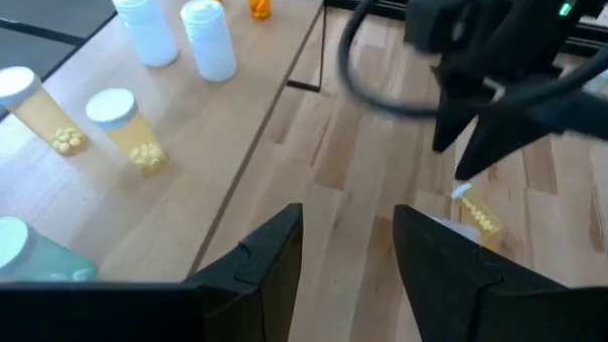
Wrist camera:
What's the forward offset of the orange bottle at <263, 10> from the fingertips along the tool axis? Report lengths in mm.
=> 275
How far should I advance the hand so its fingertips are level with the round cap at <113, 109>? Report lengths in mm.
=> 91
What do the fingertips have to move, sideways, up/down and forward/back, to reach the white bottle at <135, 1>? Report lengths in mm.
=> 159 to the left, 89 up, 185 forward
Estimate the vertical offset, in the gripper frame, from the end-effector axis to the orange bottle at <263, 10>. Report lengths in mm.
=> 90 up
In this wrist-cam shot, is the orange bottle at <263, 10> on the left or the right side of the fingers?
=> left
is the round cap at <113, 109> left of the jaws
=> Yes
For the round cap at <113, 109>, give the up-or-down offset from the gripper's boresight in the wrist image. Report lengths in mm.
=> 21 up
